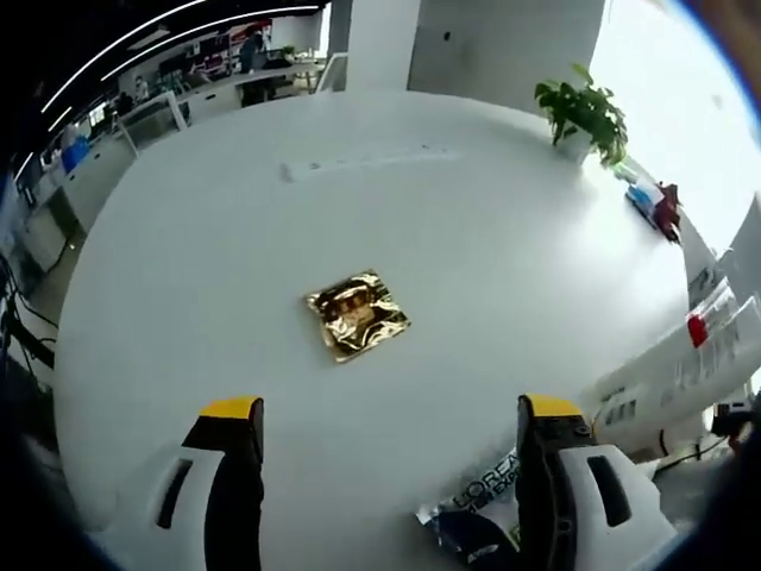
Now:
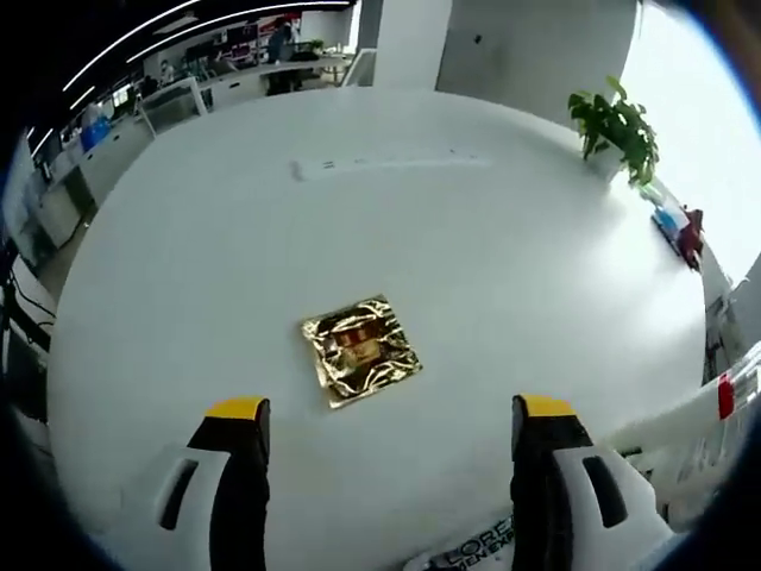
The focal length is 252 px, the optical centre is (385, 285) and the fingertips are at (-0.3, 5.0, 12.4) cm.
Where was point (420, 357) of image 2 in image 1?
[408, 316]
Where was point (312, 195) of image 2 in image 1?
[300, 195]
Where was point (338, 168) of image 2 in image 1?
[324, 168]
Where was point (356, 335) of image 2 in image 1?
[352, 302]
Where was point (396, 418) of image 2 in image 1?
[394, 368]
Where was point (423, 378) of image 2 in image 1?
[413, 334]
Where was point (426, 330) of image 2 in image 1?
[414, 300]
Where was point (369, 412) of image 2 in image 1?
[369, 366]
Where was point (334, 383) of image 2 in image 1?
[338, 342]
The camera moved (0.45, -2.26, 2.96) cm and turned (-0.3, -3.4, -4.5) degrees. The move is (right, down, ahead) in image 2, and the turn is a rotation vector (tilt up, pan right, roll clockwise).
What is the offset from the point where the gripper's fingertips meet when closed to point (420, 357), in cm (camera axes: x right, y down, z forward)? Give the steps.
Same point in image 1: (408, 316)
Lens distortion: small
With the camera's turn undone = (408, 316) rotated by (0.3, 3.4, 4.5) degrees = (421, 317)
Shift in y = 317 - 357 = -40 px
Pixels from centre = 317 - 285 = 32 px
Depth = (focal length · move down - pixels from centre · move ahead) / shift = (252 · (-2.26) - 32 · 2.96) / (-40) = (-569.52 - 94.72) / (-40) = -664.24 / (-40) = 16.6 cm
Right of the camera ≈ 2.4 cm
Down from the camera ≈ 4.9 cm
From the fingertips = (right, down, depth) - fingertips = (2.4, 4.9, 16.6) - (-0.3, 5.0, 12.4) = (2.7, -0.1, 4.2) cm
Is that point where the fingertips would close? no
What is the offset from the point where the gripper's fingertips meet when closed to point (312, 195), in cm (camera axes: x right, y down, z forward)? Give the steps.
Same point in image 1: (300, 195)
Lens distortion: too large to triangulate
Depth ≈ 25.2 cm
Right of the camera ≈ -7.9 cm
Down from the camera ≈ -9.7 cm
From the fingertips = (right, down, depth) - fingertips = (-7.9, -9.7, 25.2) - (-0.3, 5.0, 12.4) = (-7.6, -14.7, 12.8) cm
Is that point where the fingertips would close? no
